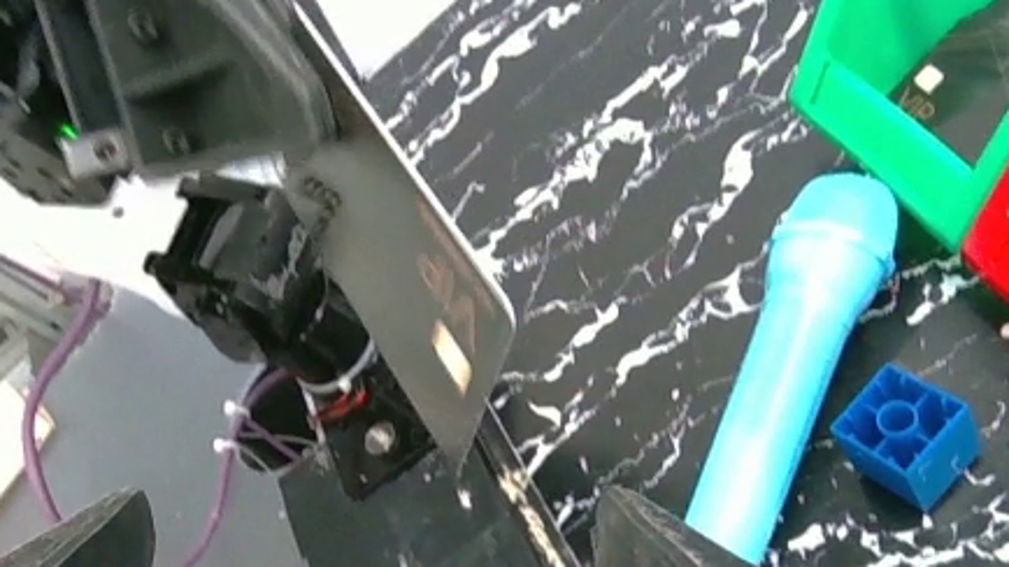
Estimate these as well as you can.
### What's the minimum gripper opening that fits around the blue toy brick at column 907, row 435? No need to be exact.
Approximately 46 millimeters

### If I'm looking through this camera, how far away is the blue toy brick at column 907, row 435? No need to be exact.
Approximately 318 millimeters

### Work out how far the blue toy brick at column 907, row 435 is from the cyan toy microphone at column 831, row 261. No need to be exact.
Approximately 82 millimeters

